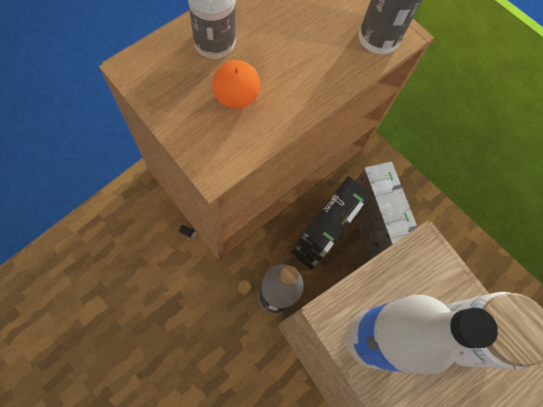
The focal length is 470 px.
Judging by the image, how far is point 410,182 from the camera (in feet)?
3.807

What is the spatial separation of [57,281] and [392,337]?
811 millimetres

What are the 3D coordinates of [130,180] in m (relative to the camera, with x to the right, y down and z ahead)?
(-0.337, -0.056, 1.111)

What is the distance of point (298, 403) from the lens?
995 mm

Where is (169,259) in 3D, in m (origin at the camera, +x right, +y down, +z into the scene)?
(-0.230, 0.125, 1.063)

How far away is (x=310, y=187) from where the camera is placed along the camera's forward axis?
1.122 metres

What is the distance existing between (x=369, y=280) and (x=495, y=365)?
189 mm

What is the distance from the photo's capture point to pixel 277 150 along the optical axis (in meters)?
0.686

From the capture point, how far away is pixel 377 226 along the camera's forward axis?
1.005 metres

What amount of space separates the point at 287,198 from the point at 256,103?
43.2 cm

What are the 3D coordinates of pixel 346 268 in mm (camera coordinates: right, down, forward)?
(170, 147, 1085)

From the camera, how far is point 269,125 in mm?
697

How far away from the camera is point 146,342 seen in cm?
100.7

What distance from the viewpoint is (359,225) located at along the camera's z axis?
111.4 cm

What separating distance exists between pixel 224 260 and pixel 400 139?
87.1cm

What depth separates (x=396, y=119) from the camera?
1.581 m

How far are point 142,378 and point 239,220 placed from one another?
1.277 ft

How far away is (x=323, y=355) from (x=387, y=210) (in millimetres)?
371
